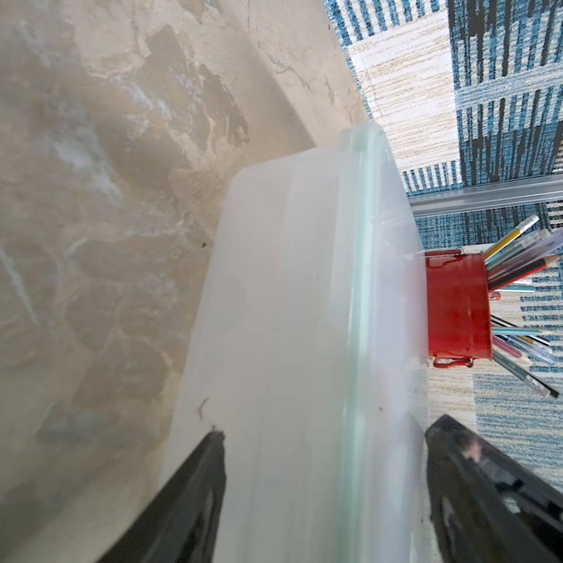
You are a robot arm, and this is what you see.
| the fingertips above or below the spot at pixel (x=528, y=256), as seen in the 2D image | below |
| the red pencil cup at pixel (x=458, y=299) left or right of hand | right |
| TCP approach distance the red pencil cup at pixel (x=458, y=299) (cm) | 17.4 |
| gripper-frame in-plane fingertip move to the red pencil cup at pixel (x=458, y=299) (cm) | right 11.0, down 6.9 |
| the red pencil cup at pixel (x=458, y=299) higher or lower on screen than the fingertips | higher |
